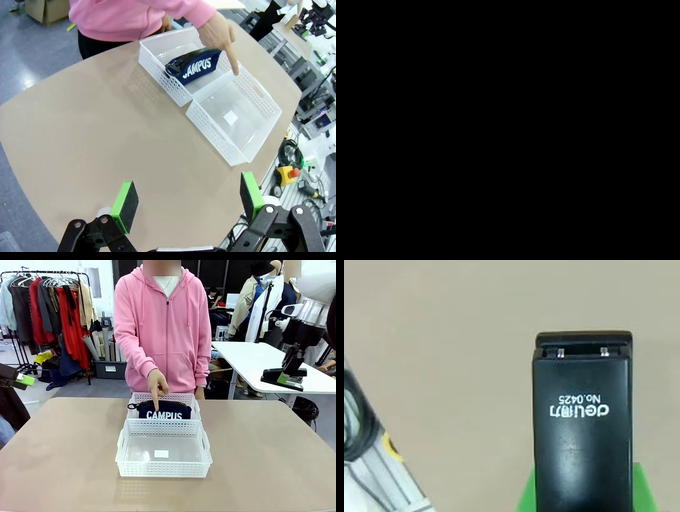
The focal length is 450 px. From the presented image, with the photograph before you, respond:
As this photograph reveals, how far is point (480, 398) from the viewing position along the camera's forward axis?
1.486 ft

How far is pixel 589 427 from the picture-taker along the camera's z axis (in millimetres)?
114

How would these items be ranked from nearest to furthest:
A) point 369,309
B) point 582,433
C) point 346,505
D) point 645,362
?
point 582,433
point 645,362
point 369,309
point 346,505

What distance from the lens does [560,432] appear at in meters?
0.12

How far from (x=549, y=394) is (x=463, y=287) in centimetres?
33.2

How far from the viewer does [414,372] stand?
1.509 ft

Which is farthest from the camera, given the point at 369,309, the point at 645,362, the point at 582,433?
the point at 369,309

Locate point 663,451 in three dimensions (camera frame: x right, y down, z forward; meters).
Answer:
(0.150, 0.067, 0.432)

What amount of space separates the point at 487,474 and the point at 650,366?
202 mm

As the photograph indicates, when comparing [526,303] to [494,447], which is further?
[494,447]

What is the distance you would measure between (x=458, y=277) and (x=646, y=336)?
7.40 inches

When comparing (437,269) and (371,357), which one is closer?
(437,269)

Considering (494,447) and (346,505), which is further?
(346,505)

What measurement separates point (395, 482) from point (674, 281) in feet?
1.57

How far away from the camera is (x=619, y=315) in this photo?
40.6 centimetres

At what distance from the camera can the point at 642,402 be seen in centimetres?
42.3

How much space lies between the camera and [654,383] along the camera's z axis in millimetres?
416

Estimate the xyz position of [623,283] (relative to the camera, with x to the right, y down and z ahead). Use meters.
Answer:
(0.100, -0.094, 0.398)

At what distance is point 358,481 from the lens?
2.121 feet

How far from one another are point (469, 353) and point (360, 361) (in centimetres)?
12.4

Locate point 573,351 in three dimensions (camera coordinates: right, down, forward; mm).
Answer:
(16, -9, 119)

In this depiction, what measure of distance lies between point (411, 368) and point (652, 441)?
25.4cm

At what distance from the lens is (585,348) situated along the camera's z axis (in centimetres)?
11.9
